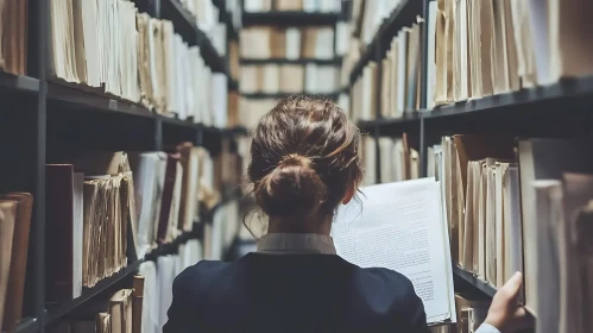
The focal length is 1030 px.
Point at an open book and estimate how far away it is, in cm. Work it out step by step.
Pixel: (402, 239)
Opposite edges: (361, 189), (455, 321)
Apparent span = √((455 − 361)² + (321 − 189)²) = 162 px
Actual span ≈ 30.0 cm
Distance from the camera = focal length × actual span / apparent span = 1030 × 30.0 / 162 = 190.7 cm
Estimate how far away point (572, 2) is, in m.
1.40
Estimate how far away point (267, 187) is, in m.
1.64
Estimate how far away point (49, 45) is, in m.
1.68
